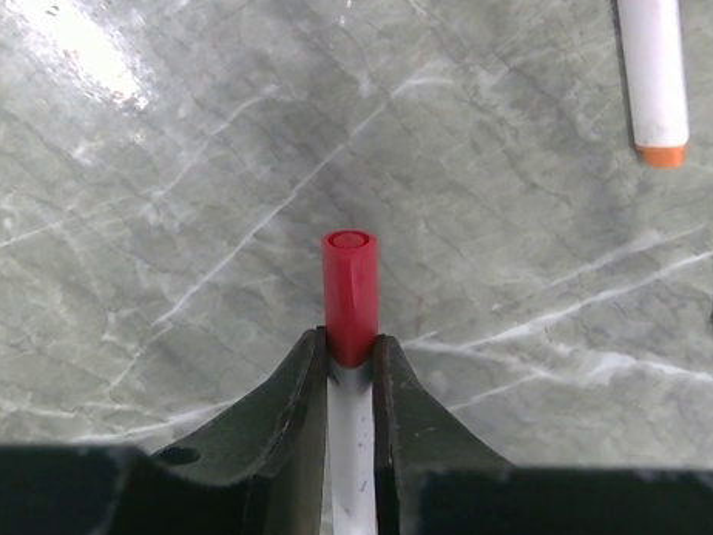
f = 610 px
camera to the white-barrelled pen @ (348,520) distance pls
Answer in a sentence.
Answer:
The camera sees the white-barrelled pen @ (348,520) at a depth of 16.5 cm.
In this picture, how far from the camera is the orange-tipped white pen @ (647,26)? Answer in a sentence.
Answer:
The orange-tipped white pen @ (647,26) lies at roughly 13.5 cm from the camera.
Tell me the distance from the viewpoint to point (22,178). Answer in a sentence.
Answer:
The range from the camera to point (22,178) is 14.2 cm.
